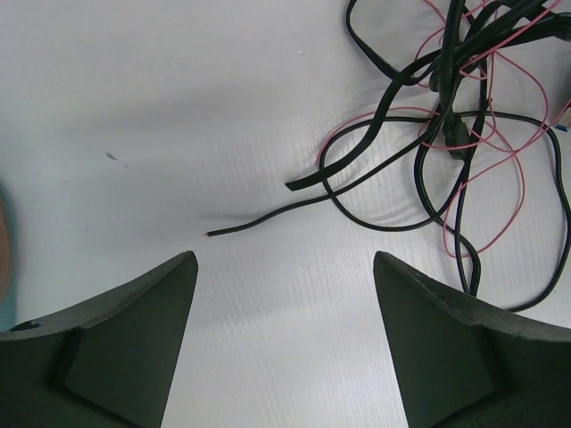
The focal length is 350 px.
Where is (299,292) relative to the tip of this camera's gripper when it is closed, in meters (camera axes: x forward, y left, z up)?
(0.094, -0.010, -0.033)

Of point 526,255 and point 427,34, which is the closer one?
point 427,34

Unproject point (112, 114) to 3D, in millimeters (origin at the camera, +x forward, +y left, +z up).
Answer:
(215, 108, 65)

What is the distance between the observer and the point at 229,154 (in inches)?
8.81

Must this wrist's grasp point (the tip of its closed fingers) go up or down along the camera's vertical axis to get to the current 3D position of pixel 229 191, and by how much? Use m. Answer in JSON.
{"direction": "up", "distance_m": 0.036}

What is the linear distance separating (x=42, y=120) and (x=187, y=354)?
0.587 feet

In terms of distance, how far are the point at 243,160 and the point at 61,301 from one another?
15.6 centimetres

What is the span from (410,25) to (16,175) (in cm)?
26.4

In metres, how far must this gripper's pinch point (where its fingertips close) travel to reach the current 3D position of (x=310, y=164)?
0.10

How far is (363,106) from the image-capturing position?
0.733 ft

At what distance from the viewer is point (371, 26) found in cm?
21.5

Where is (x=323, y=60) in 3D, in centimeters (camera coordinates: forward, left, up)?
(21.7, -2.2, 9.9)

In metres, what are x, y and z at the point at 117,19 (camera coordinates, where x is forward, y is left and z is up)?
(0.205, 0.101, 0.119)

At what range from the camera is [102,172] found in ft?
0.72

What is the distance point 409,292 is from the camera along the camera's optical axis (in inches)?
4.21

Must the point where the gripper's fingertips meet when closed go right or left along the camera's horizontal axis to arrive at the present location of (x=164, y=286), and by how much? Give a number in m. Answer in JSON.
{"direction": "left", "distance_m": 0.038}

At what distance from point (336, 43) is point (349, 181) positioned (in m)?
0.09

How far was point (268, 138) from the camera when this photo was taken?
224 mm

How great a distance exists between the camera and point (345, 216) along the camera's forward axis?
0.24 metres

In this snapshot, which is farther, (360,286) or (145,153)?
(360,286)

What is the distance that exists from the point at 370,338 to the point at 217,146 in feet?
0.56

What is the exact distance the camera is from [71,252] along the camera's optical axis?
0.751 ft

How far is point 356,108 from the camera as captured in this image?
0.733 feet
